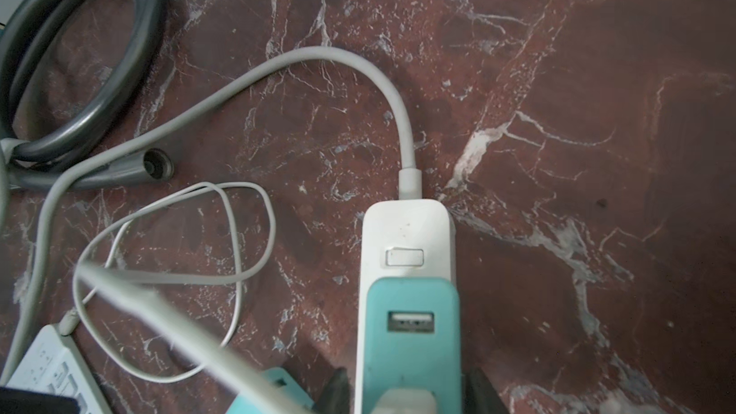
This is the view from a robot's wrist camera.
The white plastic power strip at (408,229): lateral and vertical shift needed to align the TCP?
right: 0.0 in; up: 0.8 in
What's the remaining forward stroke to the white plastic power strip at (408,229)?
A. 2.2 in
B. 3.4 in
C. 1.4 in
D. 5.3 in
A.
